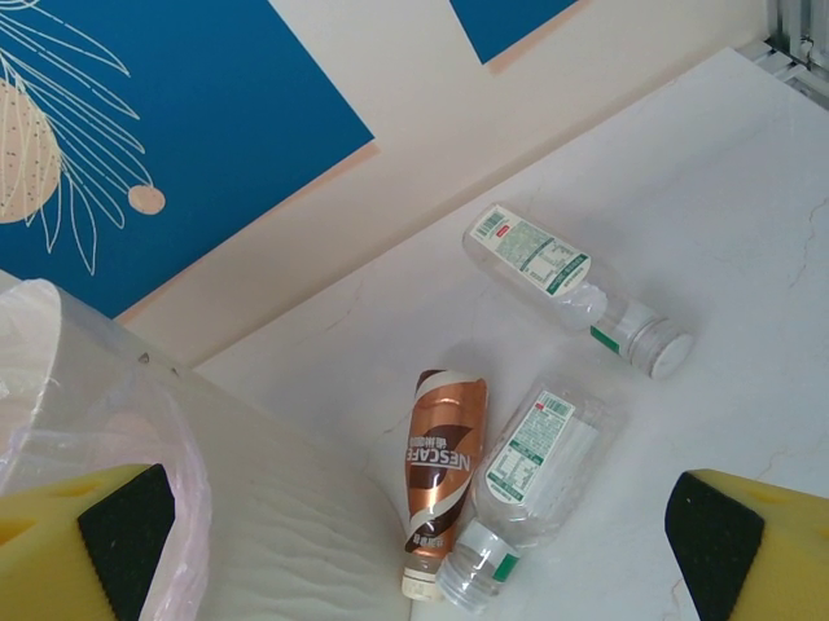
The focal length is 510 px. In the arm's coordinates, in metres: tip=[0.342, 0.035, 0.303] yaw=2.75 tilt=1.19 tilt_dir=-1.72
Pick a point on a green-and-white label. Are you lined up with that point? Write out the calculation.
Green-and-white label: at (530, 472)
Spot straight below the gripper: below the picture
Offset right in the picture ≈ -0.055 m
Offset up in the picture ≈ 0.084 m
Picture right, in the arm's axes = (cos(yaw), sin(yaw)) = (cos(2.75), sin(2.75)) = (-0.924, 0.382)
Picture up, in the arm's axes = (-sin(yaw), cos(yaw)) = (-0.382, -0.924)
Move = offset right × picture right + offset up × picture up = -0.055 × (-0.924, 0.382) + 0.084 × (-0.382, -0.924) = (0.019, -0.099) m
New position = tip + move = (0.342, 0.035) + (0.019, -0.099) = (0.361, -0.064) m
Length of the move = √(0.019² + (-0.099)²) = 0.101 m
Lined up (within 0.02 m)? 0.101 ≥ 0.02, so no
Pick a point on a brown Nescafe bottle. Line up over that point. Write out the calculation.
Brown Nescafe bottle: at (439, 465)
Spot straight below the gripper: below the picture
Offset right in the picture ≈ -0.124 m
Offset up in the picture ≈ 0.104 m
Picture right, in the arm's axes = (cos(yaw), sin(yaw)) = (cos(2.75), sin(2.75)) = (-0.924, 0.382)
Picture up, in the arm's axes = (-sin(yaw), cos(yaw)) = (-0.382, -0.924)
Move = offset right × picture right + offset up × picture up = -0.124 × (-0.924, 0.382) + 0.104 × (-0.382, -0.924) = (0.075, -0.143) m
New position = tip + move = (0.342, 0.035) + (0.075, -0.143) = (0.417, -0.108) m
Length of the move = √(0.075² + (-0.143)²) = 0.161 m
Lined up to begin with (within 0.02 m)? 0.161 ≥ 0.02, so no
